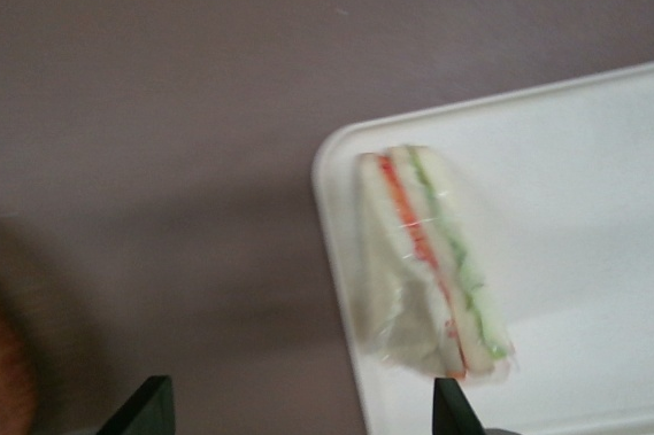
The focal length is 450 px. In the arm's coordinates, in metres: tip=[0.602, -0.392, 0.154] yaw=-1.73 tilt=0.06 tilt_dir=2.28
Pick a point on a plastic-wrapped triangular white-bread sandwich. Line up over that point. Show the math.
Plastic-wrapped triangular white-bread sandwich: pixel (432, 318)
Where the gripper would land: (330, 267)
Error right in the picture ≈ 0.060 m
Error up in the picture ≈ -0.011 m
Picture right, in the arm's axes = (cos(yaw), sin(yaw)) = (cos(-1.73), sin(-1.73)) = (-0.159, -0.987)
Picture up, in the arm's axes = (-sin(yaw), cos(yaw)) = (0.987, -0.159)
Move = error right × picture right + error up × picture up = 0.060 × (-0.159, -0.987) + (-0.011) × (0.987, -0.159) = (-0.020, -0.057) m
New position = tip + move = (0.602, -0.392) + (-0.020, -0.057) = (0.582, -0.449) m
Distance to move = √((-0.020)² + (-0.057)²) = 0.060 m
Lined up already (within 0.02 m)? 0.060 ≥ 0.02, so no
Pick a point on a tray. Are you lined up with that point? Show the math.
Tray: pixel (581, 172)
Where the gripper would land: (330, 267)
Error right in the picture ≈ 0.168 m
Error up in the picture ≈ 0.065 m
Picture right, in the arm's axes = (cos(yaw), sin(yaw)) = (cos(-1.73), sin(-1.73)) = (-0.159, -0.987)
Picture up, in the arm's axes = (-sin(yaw), cos(yaw)) = (0.987, -0.159)
Move = error right × picture right + error up × picture up = 0.168 × (-0.159, -0.987) + 0.065 × (0.987, -0.159) = (0.037, -0.176) m
New position = tip + move = (0.602, -0.392) + (0.037, -0.176) = (0.639, -0.568) m
Distance to move = √(0.037² + (-0.176)²) = 0.180 m
Lined up (within 0.02 m)? 0.180 ≥ 0.02, so no
